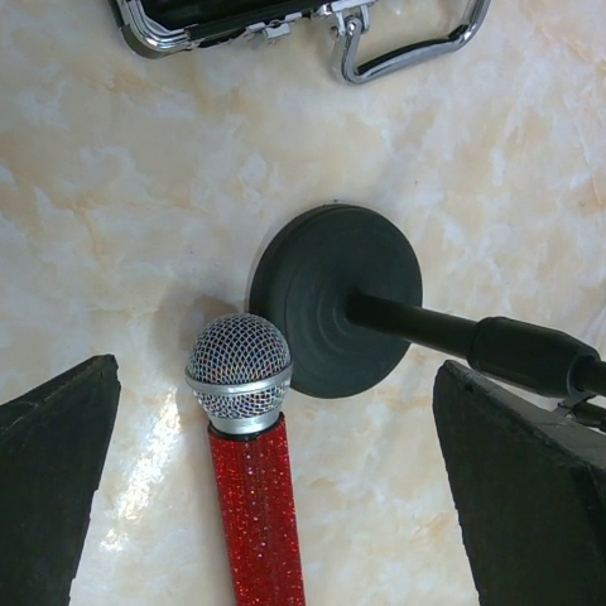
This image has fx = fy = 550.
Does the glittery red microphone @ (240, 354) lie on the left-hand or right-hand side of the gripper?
left
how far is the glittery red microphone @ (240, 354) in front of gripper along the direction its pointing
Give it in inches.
roughly 2 inches
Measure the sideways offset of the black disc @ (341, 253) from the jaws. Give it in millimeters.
38 millimeters to the right
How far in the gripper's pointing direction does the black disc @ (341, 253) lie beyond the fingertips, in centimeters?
roughly 13 centimeters
